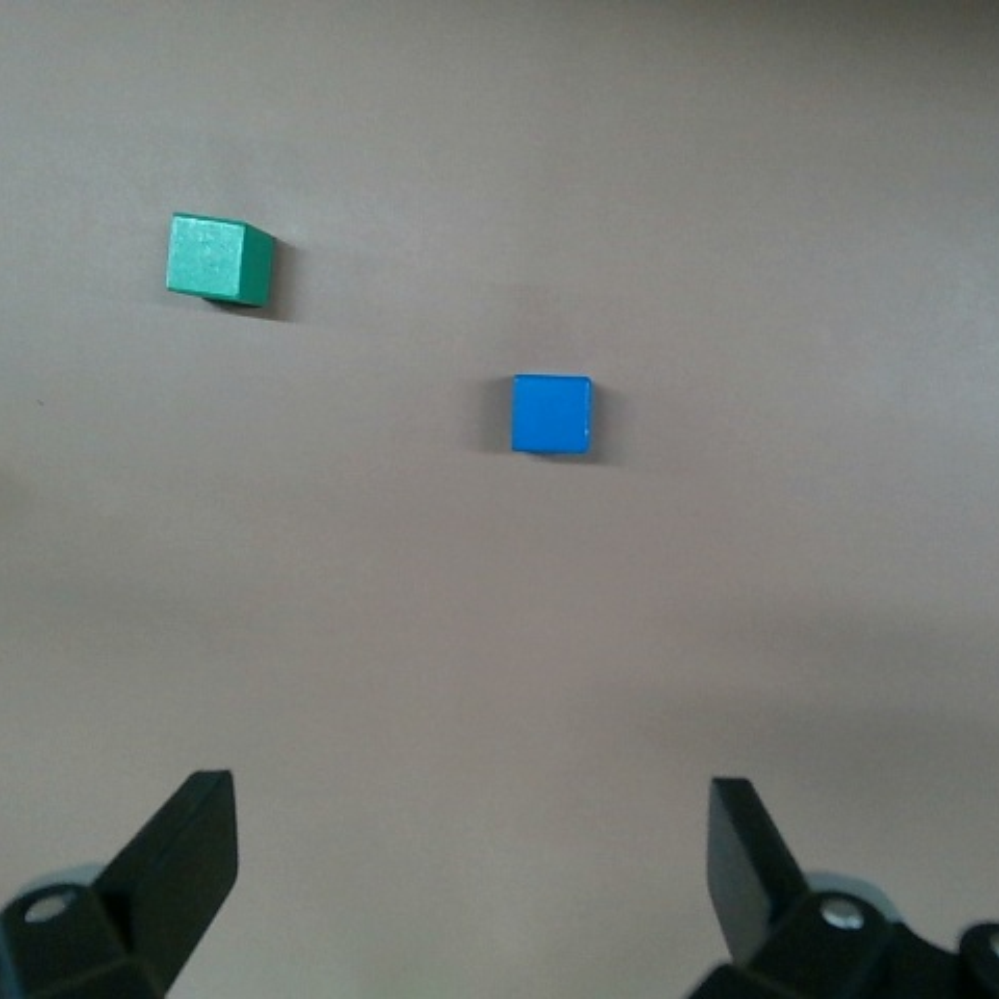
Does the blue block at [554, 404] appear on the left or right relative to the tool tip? Easy: right.
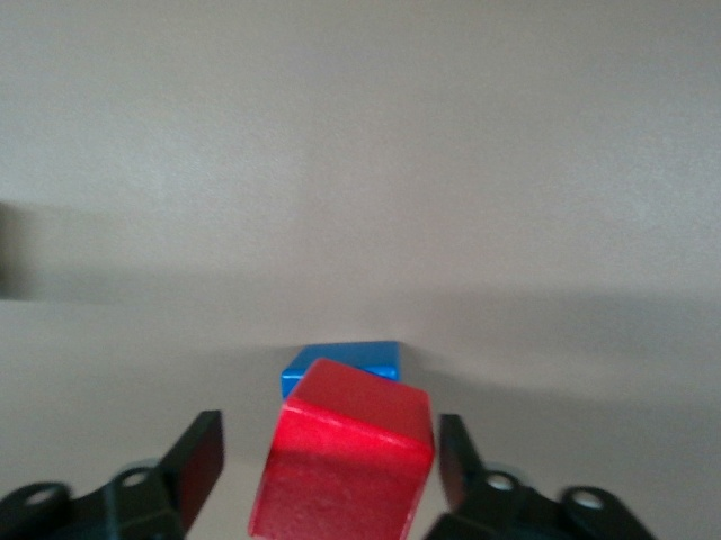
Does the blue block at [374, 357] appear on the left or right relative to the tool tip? Easy: right.
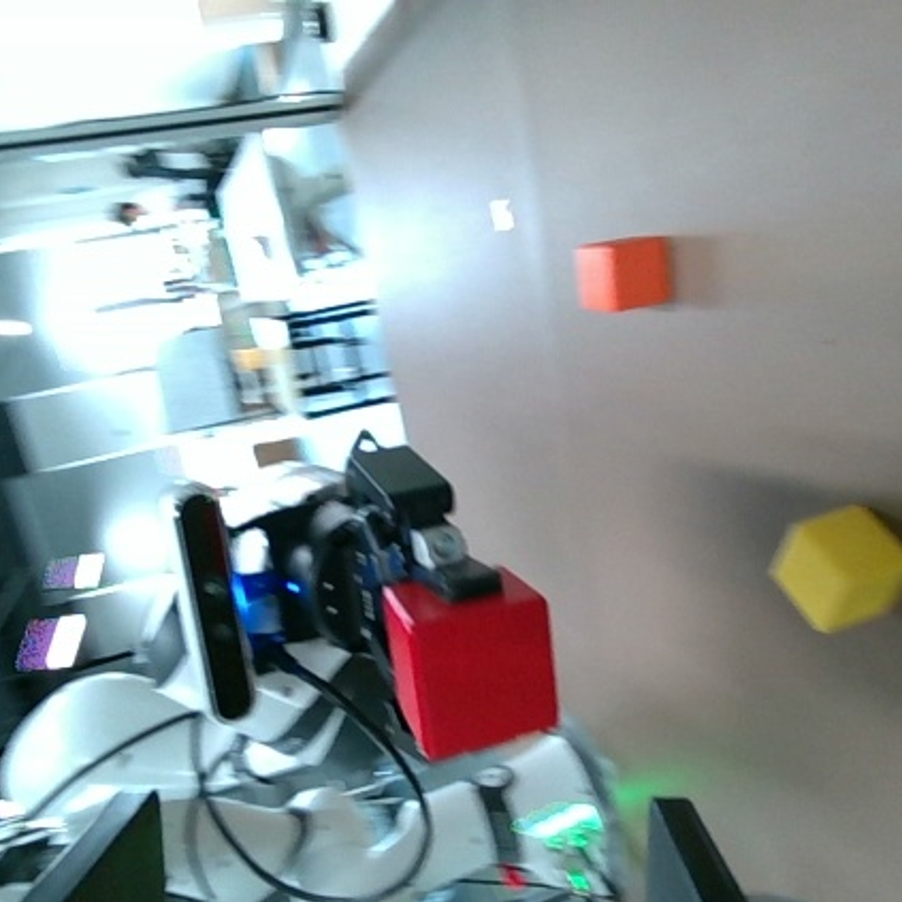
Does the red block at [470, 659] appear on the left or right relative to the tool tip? Easy: right.
